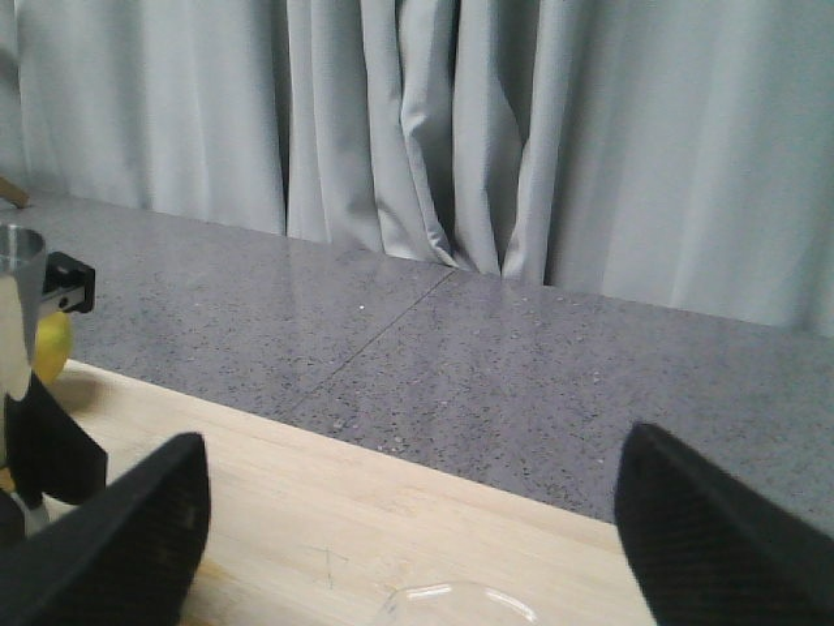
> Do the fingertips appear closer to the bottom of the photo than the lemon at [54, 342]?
yes
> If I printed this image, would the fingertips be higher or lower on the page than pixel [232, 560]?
higher
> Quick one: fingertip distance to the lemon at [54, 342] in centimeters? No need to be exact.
about 27 centimeters
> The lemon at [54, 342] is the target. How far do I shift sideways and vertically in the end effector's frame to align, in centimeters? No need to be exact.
left: 18 centimeters, then down: 6 centimeters
